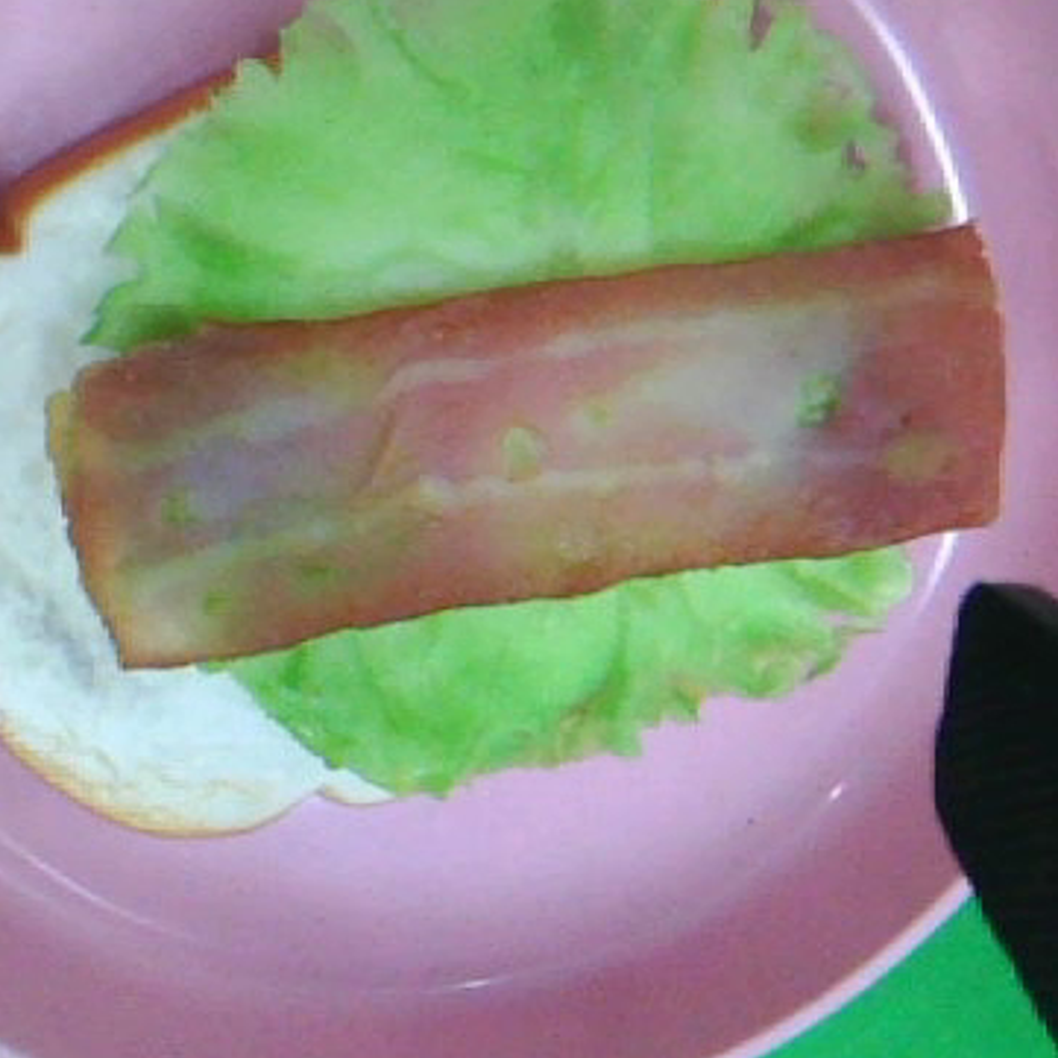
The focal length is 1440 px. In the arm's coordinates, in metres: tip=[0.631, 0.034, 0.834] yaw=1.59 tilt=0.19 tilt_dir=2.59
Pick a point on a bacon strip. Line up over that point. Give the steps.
Bacon strip: at (276, 485)
Going straight down, the gripper lands at: (302, 454)
Gap right in the picture ≈ -0.003 m
Gap up in the picture ≈ -0.004 m
Picture right, in the arm's axes = (cos(yaw), sin(yaw)) = (cos(1.59), sin(1.59)) = (-0.019, 1.000)
Picture up, in the arm's axes = (-sin(yaw), cos(yaw)) = (-1.000, -0.019)
Move = gap right × picture right + gap up × picture up = -0.003 × (-0.019, 1.000) + (-0.004) × (-1.000, -0.019) = (0.004, -0.003) m
Goal = tip + move = (0.631, 0.034) + (0.004, -0.003) = (0.635, 0.031) m
Length of the move = √(0.004² + (-0.003)²) = 0.005 m
Lined up already (within 0.02 m)? 0.005 < 0.02, so yes
